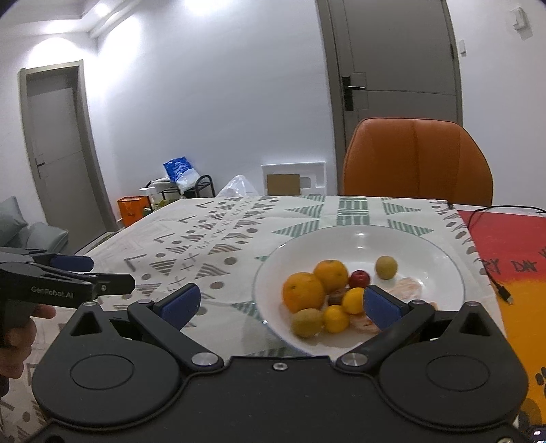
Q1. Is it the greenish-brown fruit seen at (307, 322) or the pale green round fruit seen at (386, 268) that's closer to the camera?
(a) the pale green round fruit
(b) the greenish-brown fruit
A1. (b) the greenish-brown fruit

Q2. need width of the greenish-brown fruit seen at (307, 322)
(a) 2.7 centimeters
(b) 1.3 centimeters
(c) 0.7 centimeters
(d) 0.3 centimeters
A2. (a) 2.7 centimeters

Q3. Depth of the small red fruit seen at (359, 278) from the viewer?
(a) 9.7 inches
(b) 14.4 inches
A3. (a) 9.7 inches

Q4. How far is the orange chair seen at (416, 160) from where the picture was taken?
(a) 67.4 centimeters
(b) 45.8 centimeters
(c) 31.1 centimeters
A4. (a) 67.4 centimeters

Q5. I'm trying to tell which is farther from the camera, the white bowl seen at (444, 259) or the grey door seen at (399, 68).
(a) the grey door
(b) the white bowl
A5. (a) the grey door

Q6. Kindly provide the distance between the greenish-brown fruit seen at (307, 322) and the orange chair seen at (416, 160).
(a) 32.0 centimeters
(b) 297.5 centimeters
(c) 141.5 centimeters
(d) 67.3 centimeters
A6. (d) 67.3 centimeters

